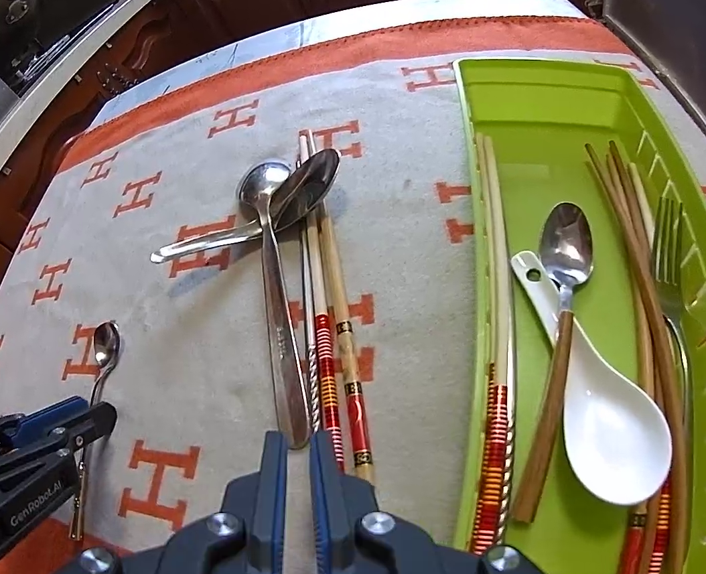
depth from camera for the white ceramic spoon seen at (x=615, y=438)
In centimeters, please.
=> 12.5 centimeters
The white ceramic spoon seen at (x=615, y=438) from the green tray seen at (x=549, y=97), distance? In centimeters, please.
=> 20.2 centimeters
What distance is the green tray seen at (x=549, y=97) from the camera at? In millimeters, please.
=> 221 millimeters
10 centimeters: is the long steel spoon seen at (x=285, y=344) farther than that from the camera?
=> yes
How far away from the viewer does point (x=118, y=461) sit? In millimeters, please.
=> 186 millimeters
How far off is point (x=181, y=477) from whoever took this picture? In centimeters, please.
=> 17.3 centimeters
